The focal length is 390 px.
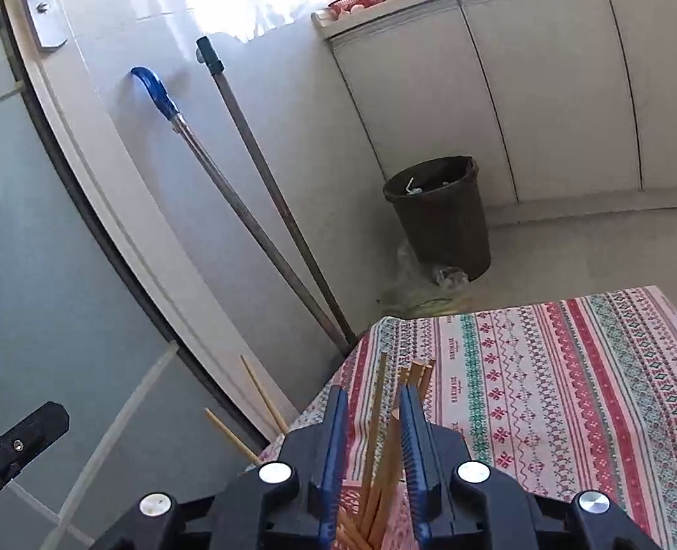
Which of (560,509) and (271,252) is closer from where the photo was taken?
(560,509)

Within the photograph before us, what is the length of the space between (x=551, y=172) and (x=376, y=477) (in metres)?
1.058

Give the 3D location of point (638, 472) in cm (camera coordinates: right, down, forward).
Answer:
(27.9, 18.2, 25.3)

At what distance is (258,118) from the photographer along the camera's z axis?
0.780 m

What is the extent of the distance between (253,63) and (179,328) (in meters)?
0.629

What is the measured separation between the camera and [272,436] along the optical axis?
547 millimetres

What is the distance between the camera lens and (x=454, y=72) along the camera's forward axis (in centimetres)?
95.3

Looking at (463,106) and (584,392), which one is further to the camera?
(463,106)

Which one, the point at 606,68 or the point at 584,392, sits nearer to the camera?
the point at 584,392

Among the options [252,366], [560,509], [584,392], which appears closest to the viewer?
[560,509]

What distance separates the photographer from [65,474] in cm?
28.7

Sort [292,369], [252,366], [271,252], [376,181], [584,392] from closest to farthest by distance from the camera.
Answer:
[584,392] < [252,366] < [271,252] < [292,369] < [376,181]

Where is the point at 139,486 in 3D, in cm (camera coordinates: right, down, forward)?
(-23.0, 22.9, 35.2)

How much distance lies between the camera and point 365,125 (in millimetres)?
1166

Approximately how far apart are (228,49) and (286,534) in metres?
0.862

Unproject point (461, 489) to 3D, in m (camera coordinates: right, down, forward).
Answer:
(0.025, 0.044, 0.069)

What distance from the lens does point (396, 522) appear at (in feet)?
0.814

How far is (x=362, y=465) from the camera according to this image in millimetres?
417

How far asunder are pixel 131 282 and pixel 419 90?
943 mm

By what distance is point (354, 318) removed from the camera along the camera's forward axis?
38.43 inches

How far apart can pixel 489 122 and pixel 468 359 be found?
803 mm

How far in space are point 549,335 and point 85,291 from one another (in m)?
0.551

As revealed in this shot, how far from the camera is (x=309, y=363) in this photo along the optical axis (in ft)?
2.623
